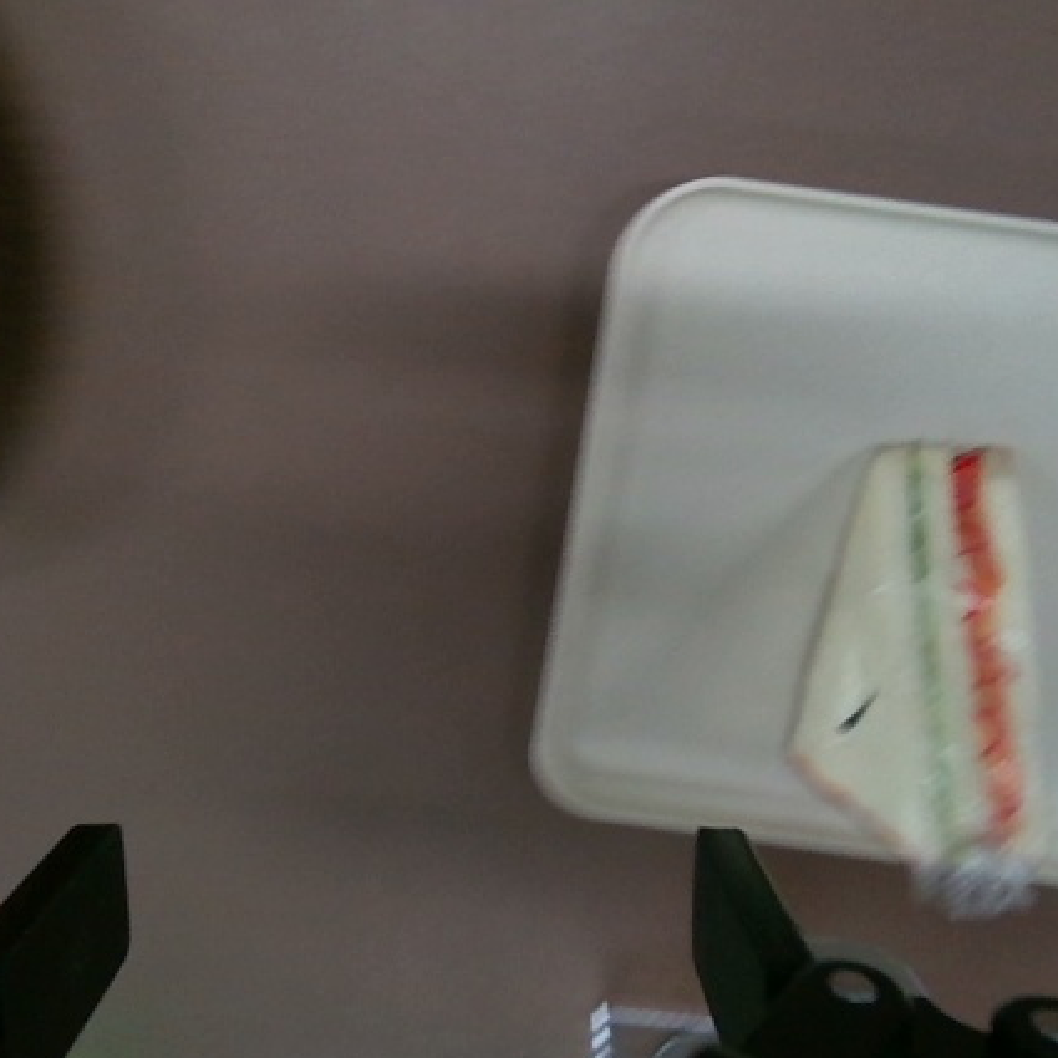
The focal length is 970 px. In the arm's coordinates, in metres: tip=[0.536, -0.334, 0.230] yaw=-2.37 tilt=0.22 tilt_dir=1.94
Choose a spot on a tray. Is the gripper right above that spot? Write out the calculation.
Tray: at (733, 469)
Where the gripper would land: (504, 455)
Gap right in the image ≈ 0.086 m
Gap up in the image ≈ -0.004 m
Image right, in the arm's axes = (cos(yaw), sin(yaw)) = (cos(-2.37), sin(-2.37)) = (-0.717, -0.697)
Image up, in the arm's axes = (-sin(yaw), cos(yaw)) = (0.697, -0.717)
Move = gap right × image right + gap up × image up = 0.086 × (-0.717, -0.697) + (-0.004) × (0.697, -0.717) = (-0.064, -0.057) m
New position = tip + move = (0.536, -0.334) + (-0.064, -0.057) = (0.472, -0.391) m
Length of the move = √((-0.064)² + (-0.057)²) = 0.086 m
Lined up (within 0.02 m)? 0.086 ≥ 0.02, so no
